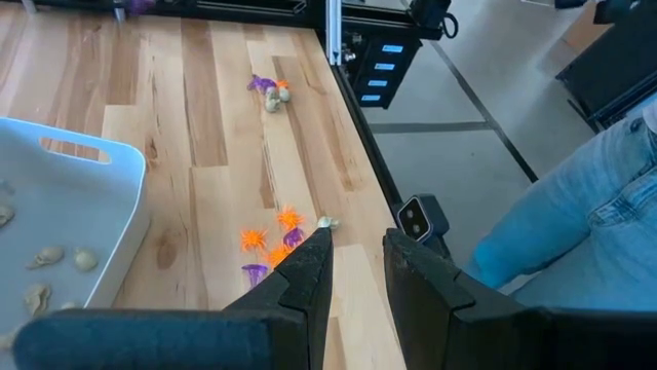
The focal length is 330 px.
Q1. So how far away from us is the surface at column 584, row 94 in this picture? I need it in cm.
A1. 253 cm

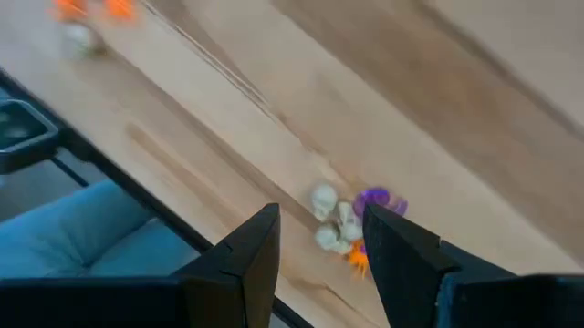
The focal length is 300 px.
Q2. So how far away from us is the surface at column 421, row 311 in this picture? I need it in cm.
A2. 7 cm

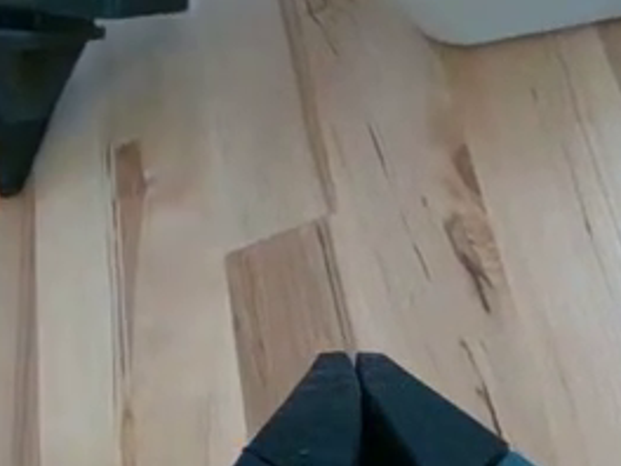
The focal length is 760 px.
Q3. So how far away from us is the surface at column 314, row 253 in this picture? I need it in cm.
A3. 24 cm

